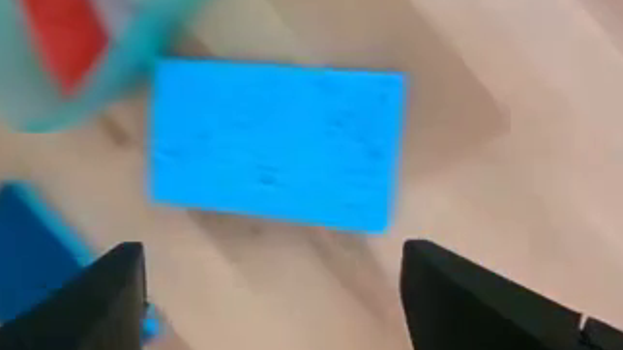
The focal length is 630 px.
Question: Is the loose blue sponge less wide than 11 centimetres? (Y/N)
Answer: Y

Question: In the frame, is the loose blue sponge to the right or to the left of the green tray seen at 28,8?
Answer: right

